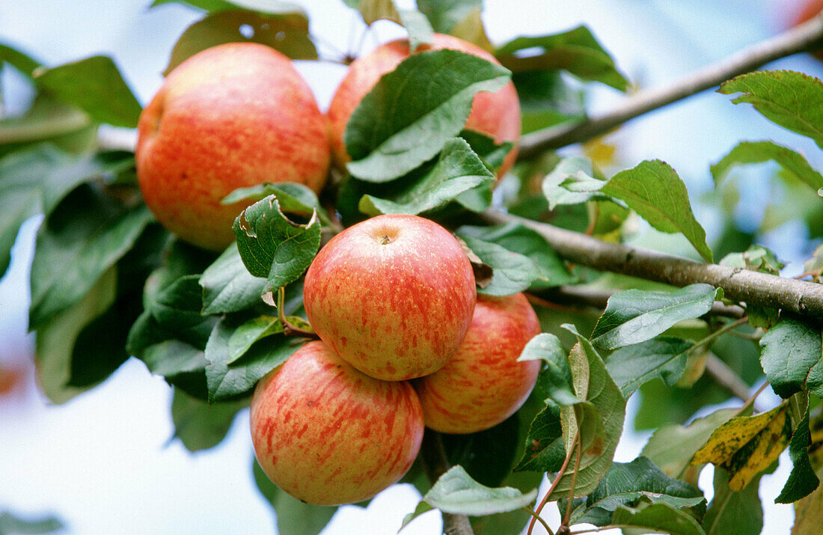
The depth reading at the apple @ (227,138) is 14.9 inches.
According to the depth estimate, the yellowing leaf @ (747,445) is 14.0 inches from the camera.
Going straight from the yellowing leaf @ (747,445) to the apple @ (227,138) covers 10.2 inches.
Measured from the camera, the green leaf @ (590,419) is 12.0 inches away.
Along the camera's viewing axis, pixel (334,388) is 12.5 inches out.
